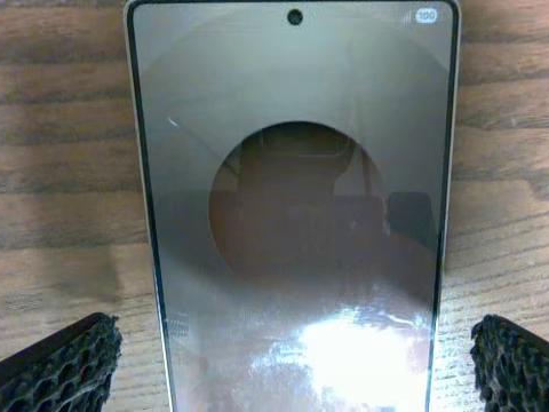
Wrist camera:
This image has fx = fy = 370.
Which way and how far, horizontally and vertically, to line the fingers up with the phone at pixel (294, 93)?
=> 0.0 inches left, then 2.2 inches up.
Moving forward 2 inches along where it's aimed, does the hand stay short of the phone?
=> No.
